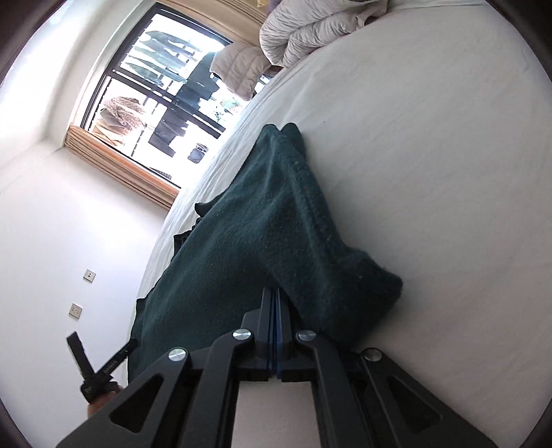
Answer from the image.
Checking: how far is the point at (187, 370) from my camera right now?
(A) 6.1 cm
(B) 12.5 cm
(A)
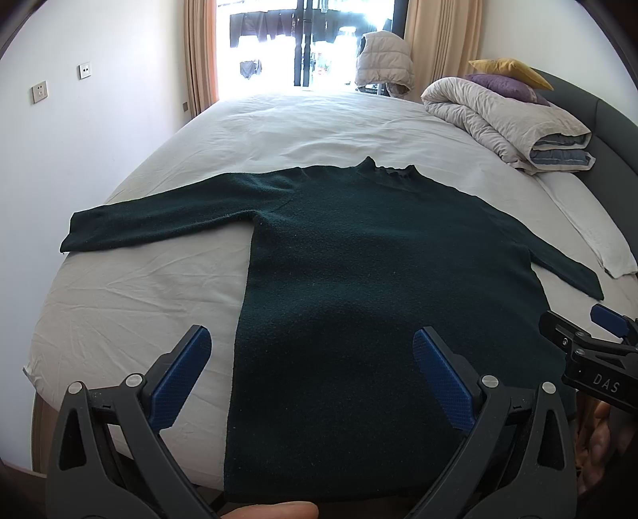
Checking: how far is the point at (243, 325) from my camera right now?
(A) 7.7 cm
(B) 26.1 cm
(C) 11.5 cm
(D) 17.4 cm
(B)
